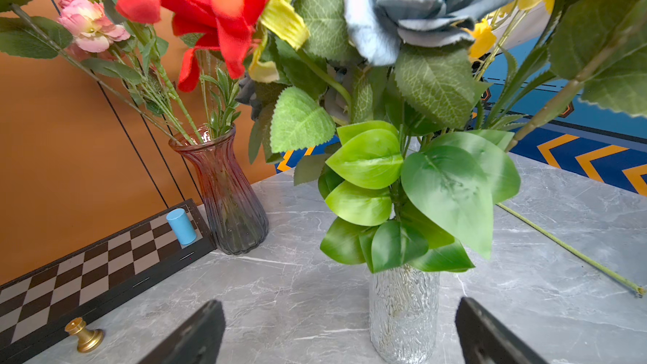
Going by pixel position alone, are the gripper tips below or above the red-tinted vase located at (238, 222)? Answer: below
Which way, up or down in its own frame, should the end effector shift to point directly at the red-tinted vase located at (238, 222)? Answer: down
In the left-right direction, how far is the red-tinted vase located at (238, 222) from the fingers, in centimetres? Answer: 18.6 cm to the left
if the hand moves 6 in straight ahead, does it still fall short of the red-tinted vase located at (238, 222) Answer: yes
